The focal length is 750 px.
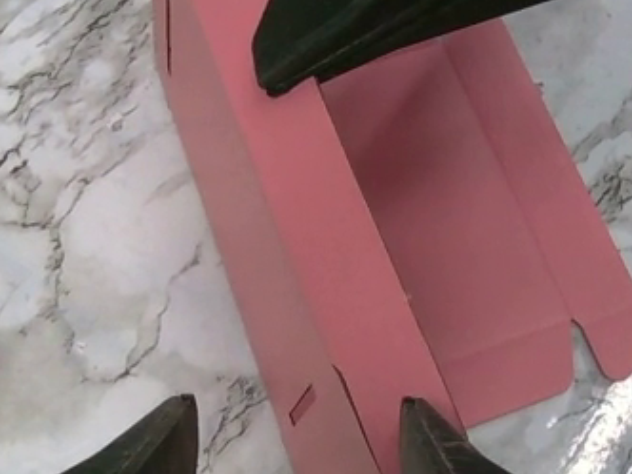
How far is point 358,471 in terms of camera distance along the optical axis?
164 millimetres

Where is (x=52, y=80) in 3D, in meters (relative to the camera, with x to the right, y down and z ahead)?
(-0.097, -0.057, 0.282)

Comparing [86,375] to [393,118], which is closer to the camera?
[86,375]

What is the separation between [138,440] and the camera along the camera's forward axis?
11.5 centimetres

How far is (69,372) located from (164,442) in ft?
0.448

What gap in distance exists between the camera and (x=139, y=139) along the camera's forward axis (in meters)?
0.273

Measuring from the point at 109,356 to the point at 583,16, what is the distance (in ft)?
0.724

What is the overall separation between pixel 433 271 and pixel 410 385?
4.20 inches

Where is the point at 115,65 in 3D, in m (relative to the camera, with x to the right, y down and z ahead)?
(-0.074, -0.063, 0.286)

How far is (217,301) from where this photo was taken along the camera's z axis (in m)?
0.250

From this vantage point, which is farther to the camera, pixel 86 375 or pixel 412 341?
pixel 86 375

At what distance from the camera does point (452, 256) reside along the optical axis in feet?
0.846

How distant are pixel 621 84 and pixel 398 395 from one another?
0.191m

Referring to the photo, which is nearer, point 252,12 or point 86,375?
point 252,12

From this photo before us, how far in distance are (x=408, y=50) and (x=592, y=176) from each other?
0.083 metres

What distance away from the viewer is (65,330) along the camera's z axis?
245 millimetres

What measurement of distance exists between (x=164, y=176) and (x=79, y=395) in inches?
3.22

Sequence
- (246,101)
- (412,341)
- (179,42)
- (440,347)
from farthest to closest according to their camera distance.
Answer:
(440,347) > (179,42) > (246,101) > (412,341)

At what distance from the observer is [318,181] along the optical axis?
16.8 centimetres

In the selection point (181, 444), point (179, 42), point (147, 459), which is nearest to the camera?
point (147, 459)

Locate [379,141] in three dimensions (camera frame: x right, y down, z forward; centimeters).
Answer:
(2.3, -3.4, 27.5)

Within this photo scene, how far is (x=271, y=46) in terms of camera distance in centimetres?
17.1

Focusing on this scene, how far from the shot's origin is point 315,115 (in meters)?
0.174
